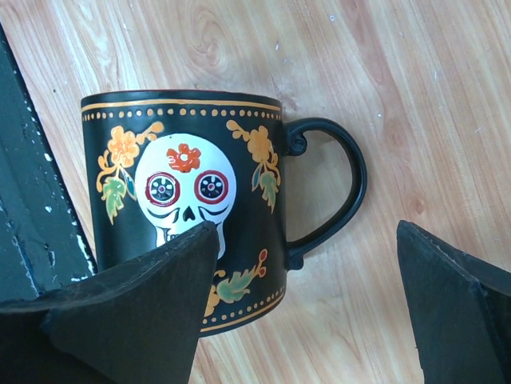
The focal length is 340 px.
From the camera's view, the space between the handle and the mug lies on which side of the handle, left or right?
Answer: left
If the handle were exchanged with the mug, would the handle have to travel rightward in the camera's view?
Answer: no
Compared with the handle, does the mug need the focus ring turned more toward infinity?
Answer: no
